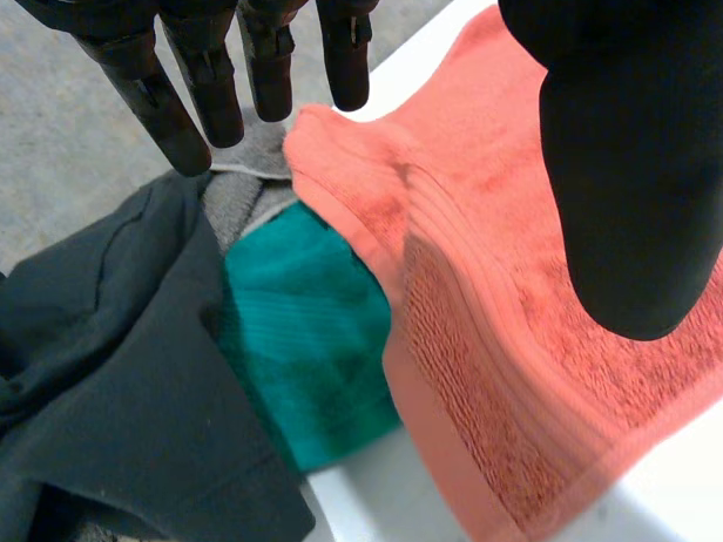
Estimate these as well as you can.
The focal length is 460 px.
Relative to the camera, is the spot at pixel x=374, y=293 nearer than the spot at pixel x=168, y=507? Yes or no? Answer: No.
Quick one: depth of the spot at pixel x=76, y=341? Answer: Roughly 0.228 m.
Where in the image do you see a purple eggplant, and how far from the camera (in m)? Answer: Purple eggplant not visible.
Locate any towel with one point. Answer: x=509, y=339
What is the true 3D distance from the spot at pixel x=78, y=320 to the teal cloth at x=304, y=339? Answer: Roughly 0.121 m.
